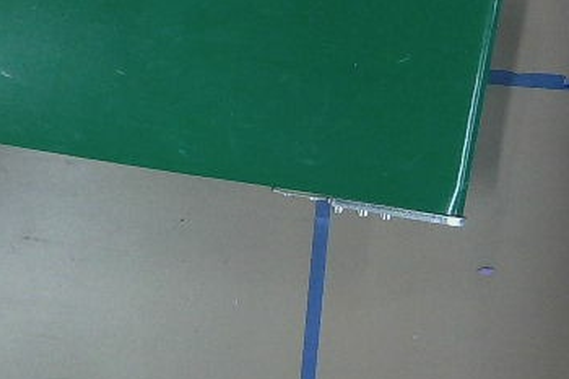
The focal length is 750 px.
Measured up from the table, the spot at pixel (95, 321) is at 0 inches.
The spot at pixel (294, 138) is 3 inches above the table.
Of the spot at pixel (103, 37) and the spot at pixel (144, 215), the spot at pixel (103, 37) is higher.
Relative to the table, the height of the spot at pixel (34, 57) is 3 inches.
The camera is 19 inches above the table.
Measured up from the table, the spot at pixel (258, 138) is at 3 inches.
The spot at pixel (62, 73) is 3 inches above the table.
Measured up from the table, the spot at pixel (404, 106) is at 3 inches.
